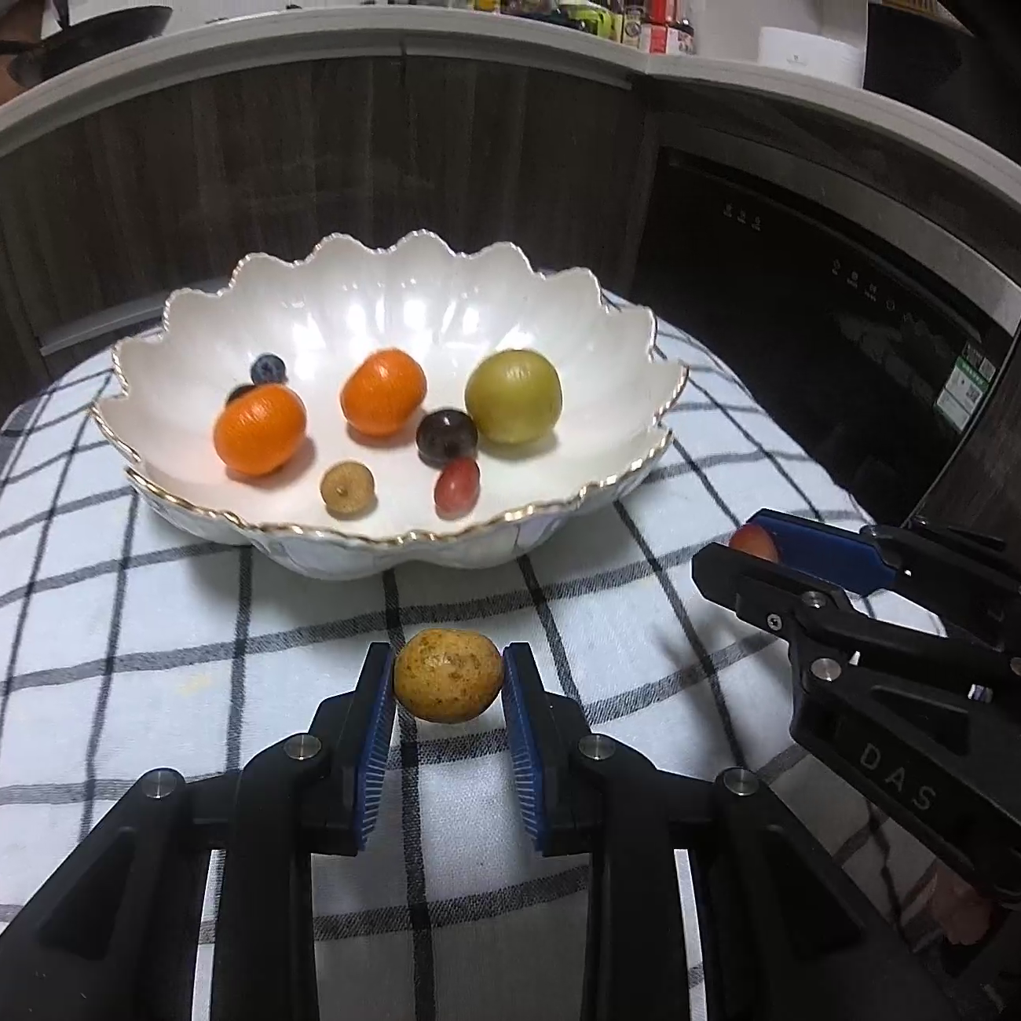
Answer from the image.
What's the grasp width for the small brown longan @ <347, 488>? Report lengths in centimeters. 2.3 cm
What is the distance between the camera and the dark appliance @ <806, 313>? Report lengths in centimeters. 41.8 cm
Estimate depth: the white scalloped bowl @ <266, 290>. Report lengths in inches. 10.9 in
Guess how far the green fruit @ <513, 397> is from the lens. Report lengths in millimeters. 212 mm
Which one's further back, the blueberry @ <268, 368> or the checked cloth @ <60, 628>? The blueberry
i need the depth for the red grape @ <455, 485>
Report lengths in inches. 8.0 in
